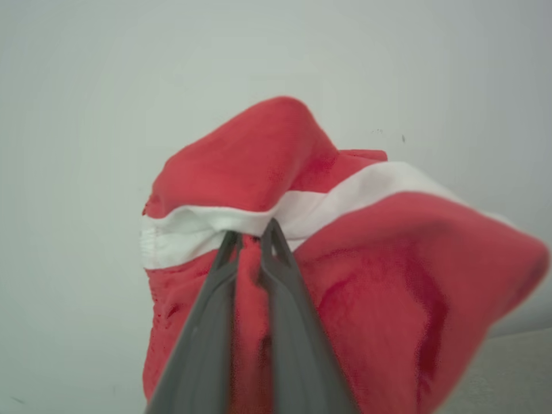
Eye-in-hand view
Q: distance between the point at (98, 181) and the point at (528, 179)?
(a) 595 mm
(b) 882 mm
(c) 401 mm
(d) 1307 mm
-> a
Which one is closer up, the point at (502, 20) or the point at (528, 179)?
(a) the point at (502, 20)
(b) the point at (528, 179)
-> a
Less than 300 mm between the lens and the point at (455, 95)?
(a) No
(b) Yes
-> a
